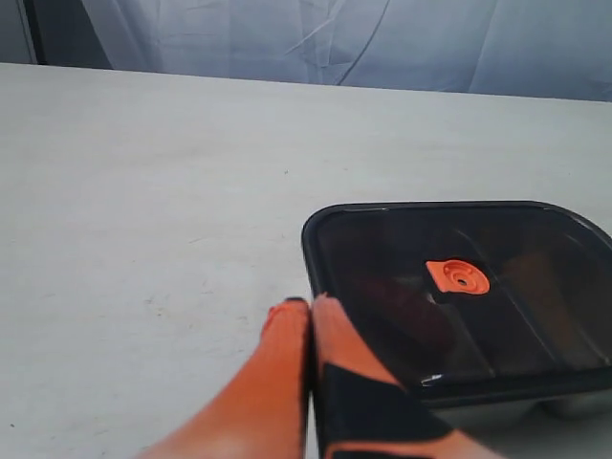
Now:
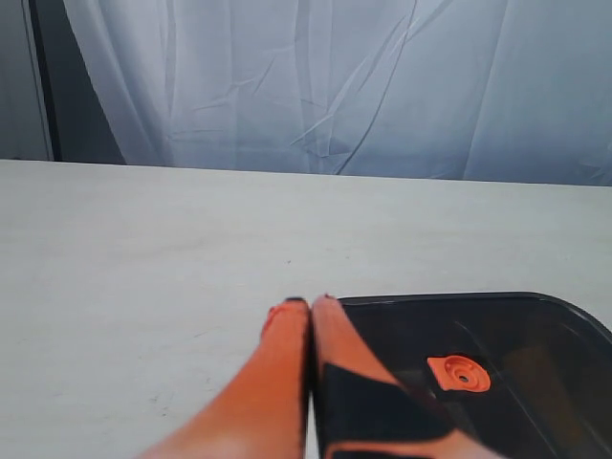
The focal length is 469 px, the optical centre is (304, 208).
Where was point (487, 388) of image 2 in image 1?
[485, 291]
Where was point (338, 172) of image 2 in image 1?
[339, 83]
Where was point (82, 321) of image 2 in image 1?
[73, 225]
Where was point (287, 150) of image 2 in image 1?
[284, 59]
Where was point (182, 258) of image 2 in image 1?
[174, 166]
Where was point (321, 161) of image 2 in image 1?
[321, 71]
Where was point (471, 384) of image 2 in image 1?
[470, 287]
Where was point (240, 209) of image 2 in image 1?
[235, 119]
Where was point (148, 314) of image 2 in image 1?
[141, 219]
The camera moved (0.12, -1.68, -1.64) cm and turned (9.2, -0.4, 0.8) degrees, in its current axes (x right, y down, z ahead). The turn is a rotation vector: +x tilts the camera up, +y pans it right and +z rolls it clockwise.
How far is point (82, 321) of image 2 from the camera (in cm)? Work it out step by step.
Match in image 1: (73, 225)
Lens distortion: small
With the camera's turn undone = (73, 225) rotated by (-9.2, 0.4, -0.8) degrees = (73, 305)
Parallax in y = 305 - 321 = -16 px
Pixels from centre = 305 - 208 = 97 px
Depth = (focal length · move down - pixels from centre · move ahead) / parallax = (469 · (-1.68) - 97 · (-1.64)) / (-16) = (-787.92 - (-159.08)) / (-16) = -628.84 / (-16) = 39.3 cm
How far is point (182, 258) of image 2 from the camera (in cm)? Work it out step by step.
Match in image 1: (174, 166)
Lens distortion: small
With the camera's turn undone = (174, 166) rotated by (-9.2, 0.4, -0.8) degrees = (178, 243)
Parallax in y = 243 - 258 = -15 px
Pixels from centre = 243 - 208 = 35 px
Depth = (focal length · move down - pixels from centre · move ahead) / parallax = (469 · (-1.68) - 35 · (-1.64)) / (-15) = (-787.92 - (-57.4)) / (-15) = -730.52 / (-15) = 48.7 cm
